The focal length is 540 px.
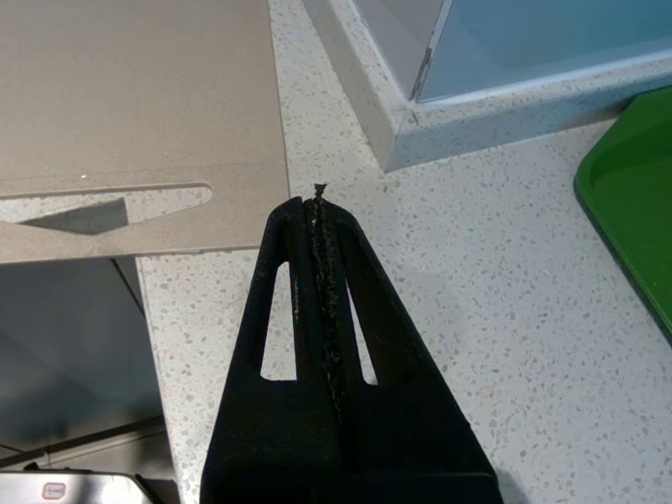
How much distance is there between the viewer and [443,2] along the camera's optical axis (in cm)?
26.4

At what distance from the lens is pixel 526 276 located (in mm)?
337

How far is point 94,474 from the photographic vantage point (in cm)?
80.1

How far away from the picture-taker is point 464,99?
0.340 metres

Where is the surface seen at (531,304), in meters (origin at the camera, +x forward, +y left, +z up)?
(0.329, -0.111, -0.030)

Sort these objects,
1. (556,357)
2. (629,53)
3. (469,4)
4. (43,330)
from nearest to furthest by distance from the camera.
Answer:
(469,4), (556,357), (629,53), (43,330)

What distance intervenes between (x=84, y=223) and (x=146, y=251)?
0.148 feet

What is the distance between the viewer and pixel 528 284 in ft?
1.099

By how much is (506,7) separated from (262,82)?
0.160 m

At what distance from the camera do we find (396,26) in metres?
0.314

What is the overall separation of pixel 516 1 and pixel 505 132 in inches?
4.05

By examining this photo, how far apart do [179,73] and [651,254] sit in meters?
0.323

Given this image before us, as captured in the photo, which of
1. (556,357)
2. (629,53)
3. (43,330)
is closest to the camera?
(556,357)

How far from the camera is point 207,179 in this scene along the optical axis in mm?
334

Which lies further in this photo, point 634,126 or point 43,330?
point 43,330

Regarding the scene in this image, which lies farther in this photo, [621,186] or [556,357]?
[621,186]

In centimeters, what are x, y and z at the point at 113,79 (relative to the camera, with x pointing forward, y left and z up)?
(35.0, 15.4, 11.9)

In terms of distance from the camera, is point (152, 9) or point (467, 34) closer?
point (467, 34)

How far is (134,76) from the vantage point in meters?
0.353

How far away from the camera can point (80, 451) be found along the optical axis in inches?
36.68

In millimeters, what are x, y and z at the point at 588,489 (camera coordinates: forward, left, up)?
(287, -123, -117)

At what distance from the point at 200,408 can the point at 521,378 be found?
17.4 cm

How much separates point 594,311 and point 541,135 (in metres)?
0.125
